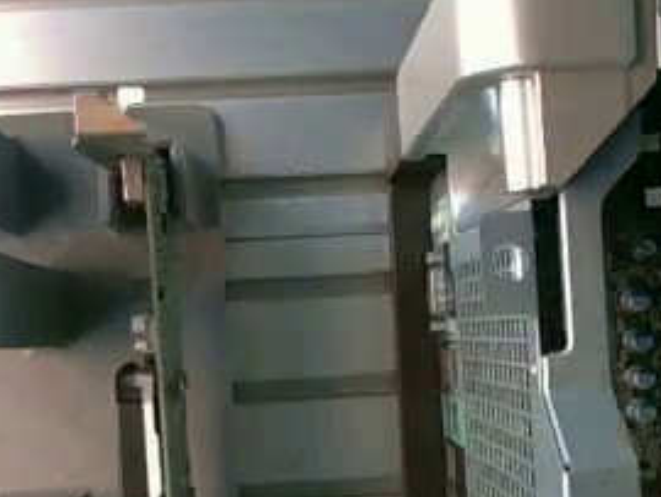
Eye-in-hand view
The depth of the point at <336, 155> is 38.5 cm.
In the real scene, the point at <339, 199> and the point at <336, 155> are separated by 1.8 cm, point to point.
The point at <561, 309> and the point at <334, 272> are 16.0 cm apart.
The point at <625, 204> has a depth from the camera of 36.7 cm.
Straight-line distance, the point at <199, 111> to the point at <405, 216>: 9.1 cm.
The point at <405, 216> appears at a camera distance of 36.6 cm.
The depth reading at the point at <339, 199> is 38.4 cm.
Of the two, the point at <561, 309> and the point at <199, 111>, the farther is the point at <199, 111>.
